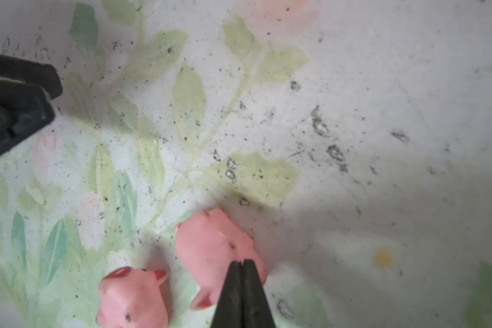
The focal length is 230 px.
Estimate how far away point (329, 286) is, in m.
0.107
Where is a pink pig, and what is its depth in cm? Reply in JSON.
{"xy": [212, 243], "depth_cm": 10.5}
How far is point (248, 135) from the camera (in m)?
0.126
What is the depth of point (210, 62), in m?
0.138
